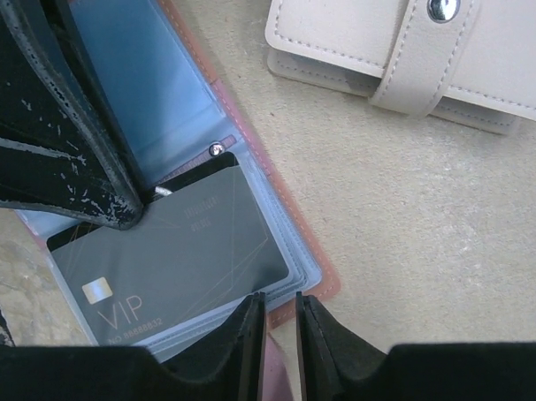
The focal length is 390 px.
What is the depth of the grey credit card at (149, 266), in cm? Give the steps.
Physical span ~ 8.4 cm
Opposite edges: (74, 298), (264, 218)
Span in pixels = sqrt((264 - 74)**2 + (298 - 218)**2) = 206 px
Distance from the camera = focal length * physical span / span in pixels = 390 * 8.4 / 206 = 15.9 cm
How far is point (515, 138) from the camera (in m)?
0.16
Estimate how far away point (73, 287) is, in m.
0.15
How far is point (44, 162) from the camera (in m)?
0.12
